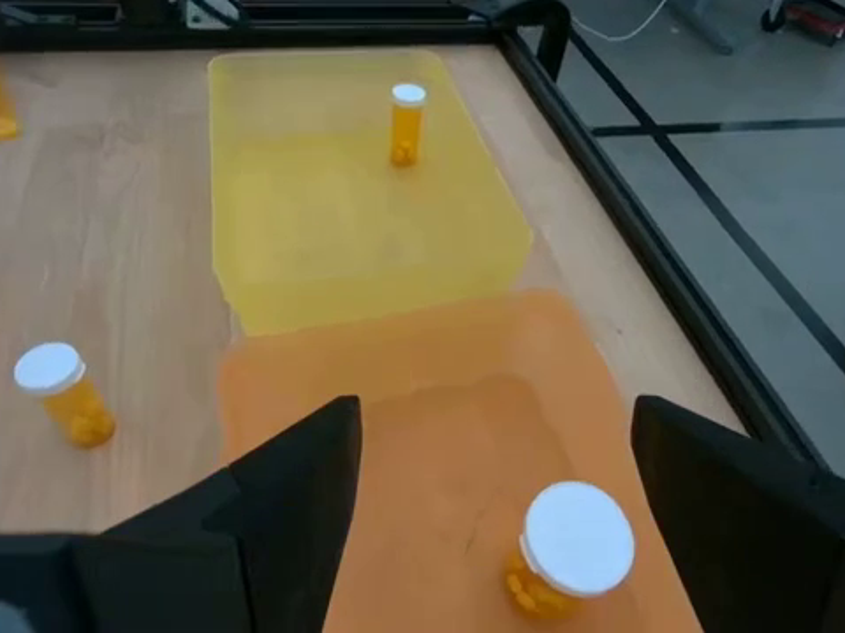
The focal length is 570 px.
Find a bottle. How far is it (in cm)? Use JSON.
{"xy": [48, 371], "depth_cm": 25.8}
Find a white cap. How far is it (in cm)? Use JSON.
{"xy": [576, 538], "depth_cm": 22.7}
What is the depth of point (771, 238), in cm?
183.8
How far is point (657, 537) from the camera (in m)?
0.295
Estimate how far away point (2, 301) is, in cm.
35.3
